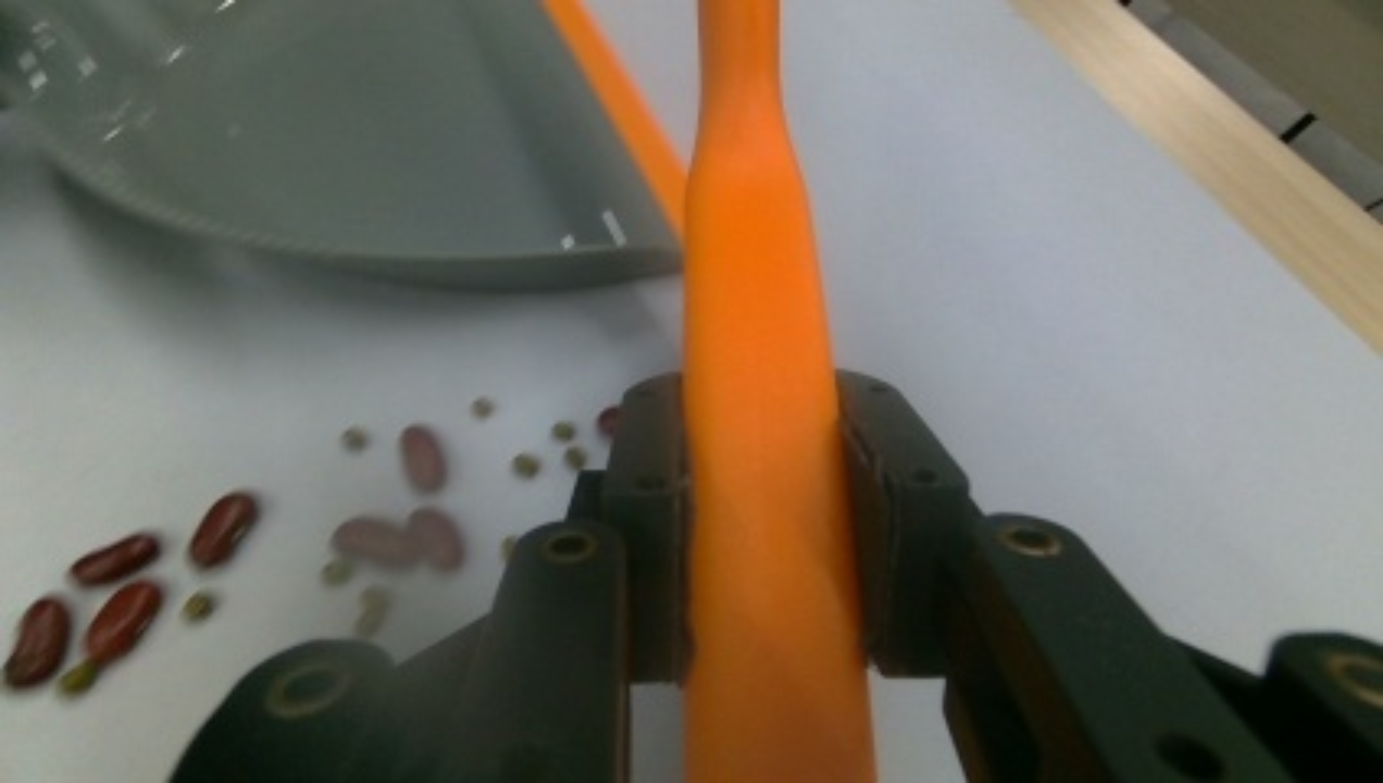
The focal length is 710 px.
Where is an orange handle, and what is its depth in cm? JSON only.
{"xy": [774, 676], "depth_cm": 7.6}
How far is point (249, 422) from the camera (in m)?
0.157
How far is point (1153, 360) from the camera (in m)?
0.205
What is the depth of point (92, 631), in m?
0.131
